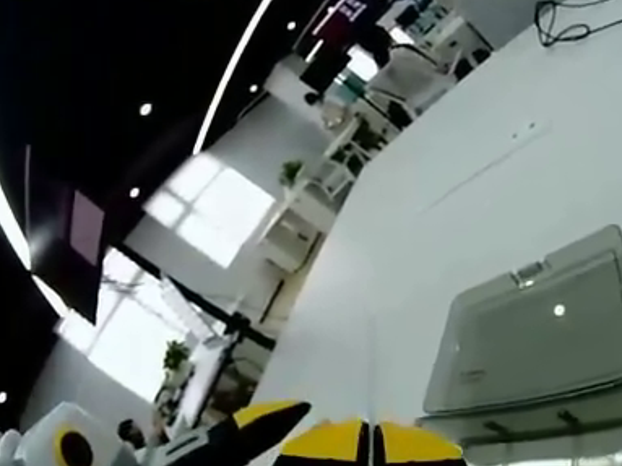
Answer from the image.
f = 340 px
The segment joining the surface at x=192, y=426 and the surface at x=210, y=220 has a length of 4.68 m.
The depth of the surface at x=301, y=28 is 5.13 m.
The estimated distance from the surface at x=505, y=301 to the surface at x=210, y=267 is 4.94 m.
